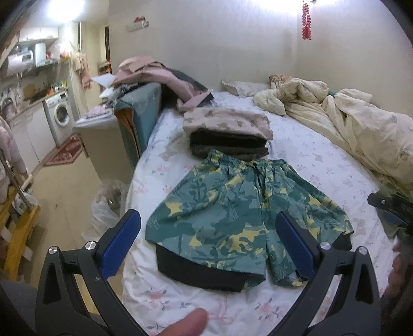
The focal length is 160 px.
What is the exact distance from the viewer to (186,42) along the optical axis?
3.872 ft

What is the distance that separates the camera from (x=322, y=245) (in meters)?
0.06

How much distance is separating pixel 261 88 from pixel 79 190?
1893mm

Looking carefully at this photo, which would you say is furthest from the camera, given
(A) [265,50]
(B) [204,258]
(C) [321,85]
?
(A) [265,50]

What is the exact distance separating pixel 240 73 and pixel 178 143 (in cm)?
131.7

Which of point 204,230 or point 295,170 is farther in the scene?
point 295,170

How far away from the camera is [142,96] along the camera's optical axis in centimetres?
49.2

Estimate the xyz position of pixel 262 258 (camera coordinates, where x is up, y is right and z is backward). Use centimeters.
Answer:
(-16.2, 9.9, -23.6)

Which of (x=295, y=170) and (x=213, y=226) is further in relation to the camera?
(x=295, y=170)

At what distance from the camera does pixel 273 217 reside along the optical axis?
12.47 inches

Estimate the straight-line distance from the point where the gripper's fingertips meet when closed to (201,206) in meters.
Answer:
0.23

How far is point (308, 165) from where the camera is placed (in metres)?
0.50

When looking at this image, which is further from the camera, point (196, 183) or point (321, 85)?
point (321, 85)

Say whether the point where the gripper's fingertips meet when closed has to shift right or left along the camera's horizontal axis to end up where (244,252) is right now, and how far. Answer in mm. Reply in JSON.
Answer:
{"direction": "right", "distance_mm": 70}

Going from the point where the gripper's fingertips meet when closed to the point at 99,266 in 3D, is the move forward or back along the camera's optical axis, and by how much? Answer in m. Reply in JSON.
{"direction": "back", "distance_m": 0.075}

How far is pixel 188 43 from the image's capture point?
3.919ft

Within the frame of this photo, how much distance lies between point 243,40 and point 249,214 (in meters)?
1.68

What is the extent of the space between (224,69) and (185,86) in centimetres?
80.0

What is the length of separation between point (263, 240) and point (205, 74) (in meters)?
1.57

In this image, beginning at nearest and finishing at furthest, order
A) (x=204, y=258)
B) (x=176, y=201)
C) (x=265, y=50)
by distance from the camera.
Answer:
(x=204, y=258) < (x=176, y=201) < (x=265, y=50)

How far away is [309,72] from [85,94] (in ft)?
11.13

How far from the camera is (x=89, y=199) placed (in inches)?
37.06

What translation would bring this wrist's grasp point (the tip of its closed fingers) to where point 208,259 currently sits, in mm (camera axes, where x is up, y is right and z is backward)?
(-134, 2, -123)

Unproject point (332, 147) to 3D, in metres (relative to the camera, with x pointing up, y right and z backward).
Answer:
(0.098, 0.631, -0.611)

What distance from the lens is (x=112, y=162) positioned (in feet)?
2.34

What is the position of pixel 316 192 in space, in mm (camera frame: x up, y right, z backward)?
(-77, 322, -383)

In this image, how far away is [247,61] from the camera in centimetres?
136.5
